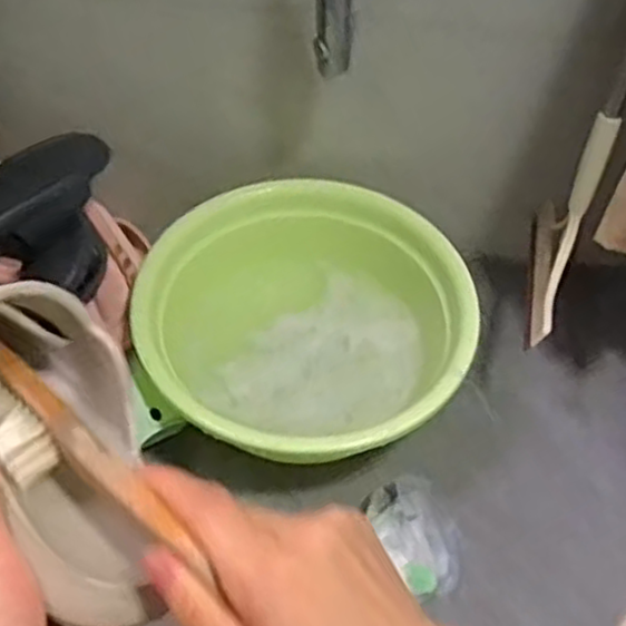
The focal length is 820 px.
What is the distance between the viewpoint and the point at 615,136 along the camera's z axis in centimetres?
81.0

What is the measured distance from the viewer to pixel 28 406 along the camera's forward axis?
358 millimetres

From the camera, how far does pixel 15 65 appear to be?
91.8cm

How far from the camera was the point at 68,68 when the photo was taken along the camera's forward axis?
922 millimetres

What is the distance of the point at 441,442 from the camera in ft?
3.00

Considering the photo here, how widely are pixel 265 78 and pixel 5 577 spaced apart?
700 mm

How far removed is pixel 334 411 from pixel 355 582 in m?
0.61

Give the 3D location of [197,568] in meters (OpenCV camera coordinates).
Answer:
(-0.042, 0.094, 0.302)

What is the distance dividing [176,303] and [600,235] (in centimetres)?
50.2

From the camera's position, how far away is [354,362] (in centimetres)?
95.4

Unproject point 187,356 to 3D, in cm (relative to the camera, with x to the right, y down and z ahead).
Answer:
(-14.4, 5.1, 95.1)

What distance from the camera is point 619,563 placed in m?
0.85

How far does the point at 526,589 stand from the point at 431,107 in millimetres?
535

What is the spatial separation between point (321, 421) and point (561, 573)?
0.29 metres

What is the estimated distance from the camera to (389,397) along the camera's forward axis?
937mm

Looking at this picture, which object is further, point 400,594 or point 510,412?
point 510,412

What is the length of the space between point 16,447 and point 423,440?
61.7cm

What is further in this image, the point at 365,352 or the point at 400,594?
the point at 365,352

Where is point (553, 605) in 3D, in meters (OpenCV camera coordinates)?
(0.239, 0.291, 0.818)

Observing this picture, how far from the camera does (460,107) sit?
0.94 metres
